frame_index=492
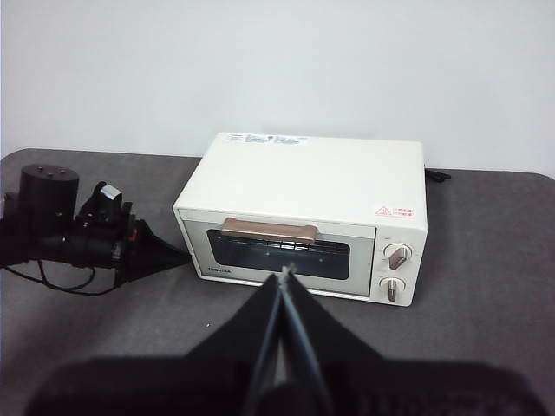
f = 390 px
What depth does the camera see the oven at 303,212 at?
21.4 inches

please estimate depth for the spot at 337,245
22.1 inches

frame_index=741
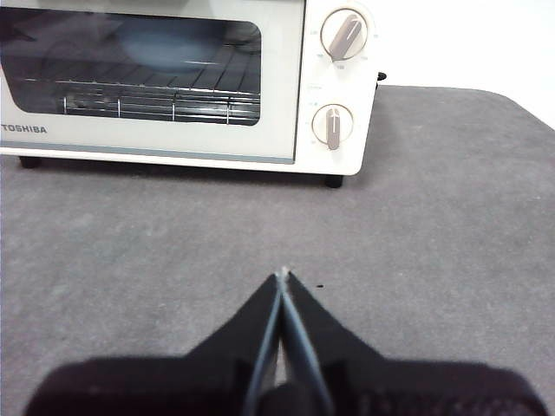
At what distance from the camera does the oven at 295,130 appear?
14.2 inches

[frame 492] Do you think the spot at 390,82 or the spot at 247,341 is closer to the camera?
the spot at 247,341

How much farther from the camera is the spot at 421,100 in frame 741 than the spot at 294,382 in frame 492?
22.6 inches

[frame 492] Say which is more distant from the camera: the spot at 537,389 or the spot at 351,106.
the spot at 351,106

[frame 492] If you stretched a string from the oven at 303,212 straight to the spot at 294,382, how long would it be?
17.4 inches

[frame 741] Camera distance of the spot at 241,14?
12.0 inches

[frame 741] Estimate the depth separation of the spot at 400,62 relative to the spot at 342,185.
11.9 inches

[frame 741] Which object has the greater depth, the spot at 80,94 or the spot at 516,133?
the spot at 516,133

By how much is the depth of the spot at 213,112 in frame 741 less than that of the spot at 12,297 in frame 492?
14.2 inches

